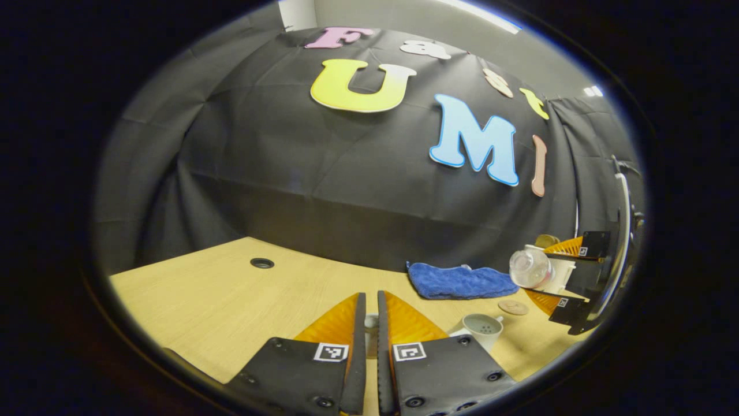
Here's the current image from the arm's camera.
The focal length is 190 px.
What distance is the blue towel near (456, 282) from the camera at (centimetres)? Format: JSON
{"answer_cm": 42.1}

What distance is the table near (231, 300) from the camera at (centimetres)? Format: JSON
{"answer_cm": 18.5}

What distance is the surface at (465, 108) from the camera at (centimetres)? Format: JSON
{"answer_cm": 52.2}

What distance is the surface at (472, 298) from the camera at (centimetres)? Format: JSON
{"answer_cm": 35.9}

What distance is the surface at (432, 188) from the camera at (centimetres)? Format: JSON
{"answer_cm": 52.6}

What distance is the surface at (273, 187) from the camera at (centimetres)? Format: JSON
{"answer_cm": 47.8}

Range to the surface at (303, 262) (centimetres)? Format: JSON
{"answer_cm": 44.3}

